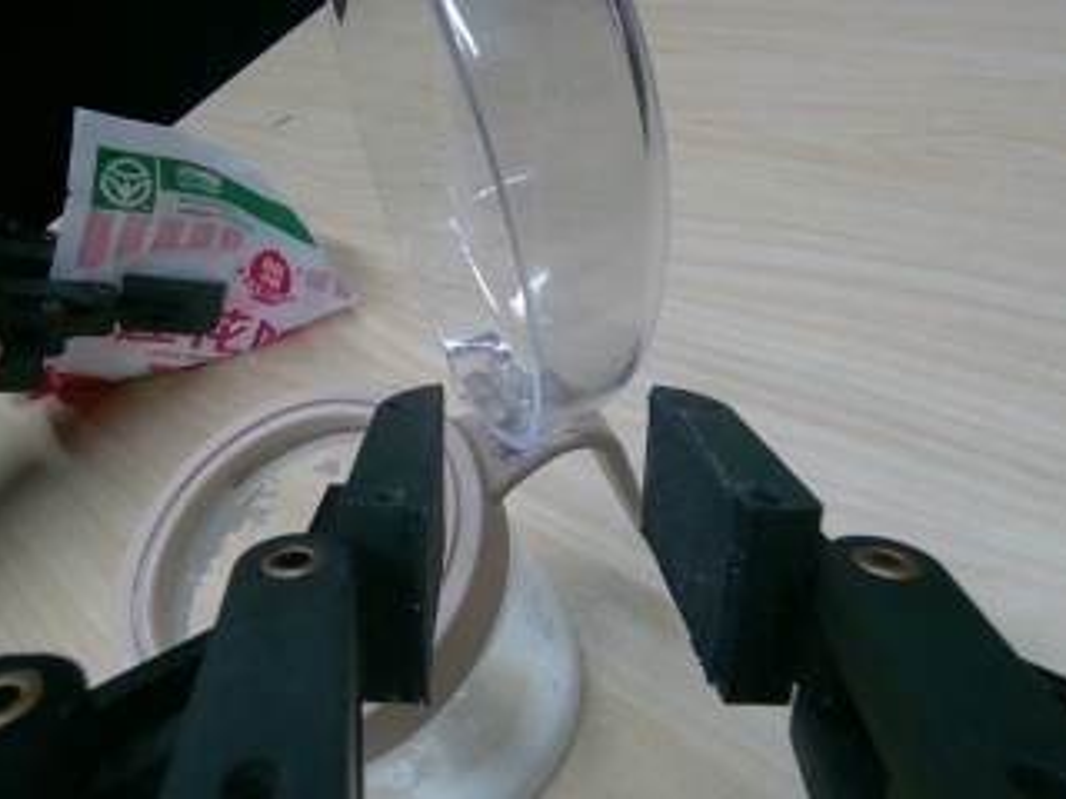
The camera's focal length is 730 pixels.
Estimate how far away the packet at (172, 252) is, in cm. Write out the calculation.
Real size ≈ 10.4 cm
Edge pixels: (59, 245), (332, 263)
Apparent size = √((332 − 59)² + (263 − 245)²) = 274 px
Depth = focal length × real size ÷ apparent size = 730 × 10.4 ÷ 274 = 27.7 cm
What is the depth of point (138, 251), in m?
0.283
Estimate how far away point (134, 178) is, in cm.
26.8
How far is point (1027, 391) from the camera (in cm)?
20.9
